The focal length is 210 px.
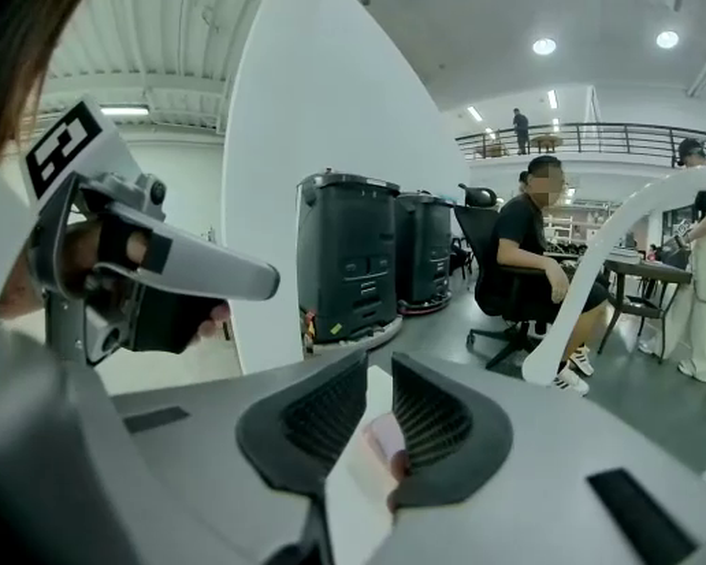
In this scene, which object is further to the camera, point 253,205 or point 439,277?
point 439,277

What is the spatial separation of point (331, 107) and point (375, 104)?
570 millimetres

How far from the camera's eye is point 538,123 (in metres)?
2.95

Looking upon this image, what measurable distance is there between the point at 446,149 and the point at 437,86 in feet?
11.59

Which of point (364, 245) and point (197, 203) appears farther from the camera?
point (197, 203)

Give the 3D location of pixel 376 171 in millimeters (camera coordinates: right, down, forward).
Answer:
(202, -1010, 1708)

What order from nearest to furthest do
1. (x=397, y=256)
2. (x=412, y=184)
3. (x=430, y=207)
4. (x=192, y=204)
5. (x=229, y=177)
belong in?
(x=229, y=177), (x=430, y=207), (x=397, y=256), (x=412, y=184), (x=192, y=204)

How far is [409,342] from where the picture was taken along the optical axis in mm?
1327

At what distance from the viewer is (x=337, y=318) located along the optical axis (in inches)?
44.55

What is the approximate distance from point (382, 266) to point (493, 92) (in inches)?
238.16

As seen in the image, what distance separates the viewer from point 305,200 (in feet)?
3.46

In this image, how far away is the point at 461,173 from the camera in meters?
2.92

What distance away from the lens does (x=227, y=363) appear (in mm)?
1487

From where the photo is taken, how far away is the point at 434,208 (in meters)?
1.51

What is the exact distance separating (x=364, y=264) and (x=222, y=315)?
39.83 inches

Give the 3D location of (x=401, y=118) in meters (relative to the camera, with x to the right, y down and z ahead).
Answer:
(0.491, -1.787, 1.793)

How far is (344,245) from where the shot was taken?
1.05 m

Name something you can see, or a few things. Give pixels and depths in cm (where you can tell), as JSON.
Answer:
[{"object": "white curved faucet", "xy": [605, 249]}, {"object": "soap", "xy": [385, 437], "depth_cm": 26.3}]
